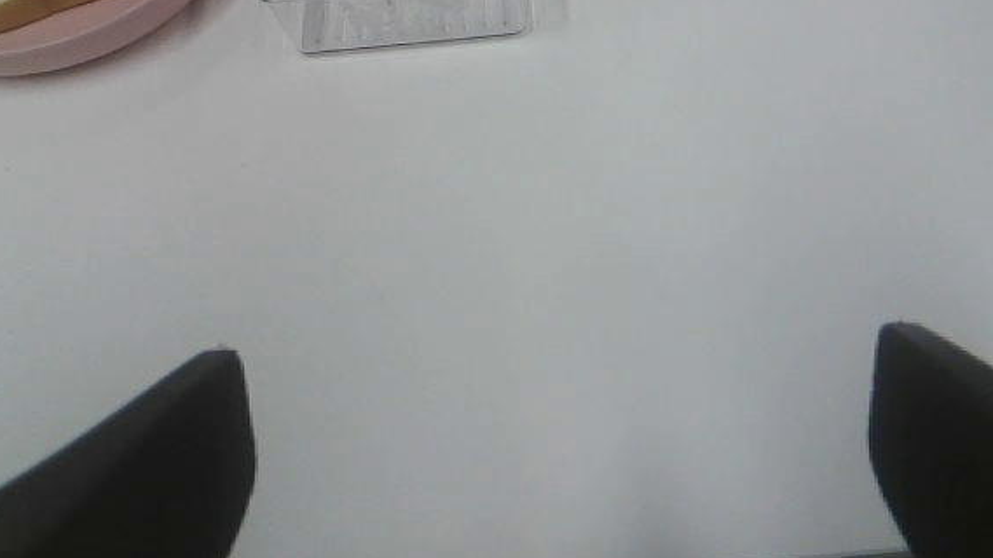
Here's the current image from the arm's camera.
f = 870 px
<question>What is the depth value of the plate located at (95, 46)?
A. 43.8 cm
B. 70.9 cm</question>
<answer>A</answer>
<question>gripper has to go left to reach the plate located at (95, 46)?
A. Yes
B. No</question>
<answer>A</answer>
